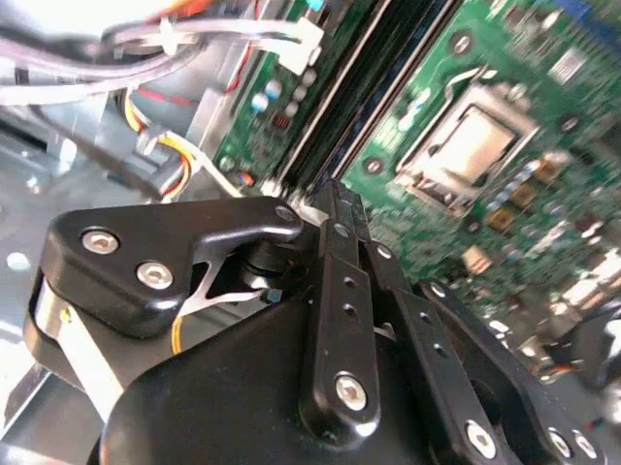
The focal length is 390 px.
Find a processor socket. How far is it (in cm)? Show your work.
Pixel: (479, 131)
Opposite edges: (423, 198), (506, 101)
Size in pixels = √((506 - 423)² + (198 - 101)²) = 128 px
Actual size ≈ 6.7 cm
Depth = focal length · actual size / size in pixels = 390 · 6.7 / 128 = 20.4 cm
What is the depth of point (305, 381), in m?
0.067
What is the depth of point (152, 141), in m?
0.189
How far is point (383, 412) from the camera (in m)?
0.072
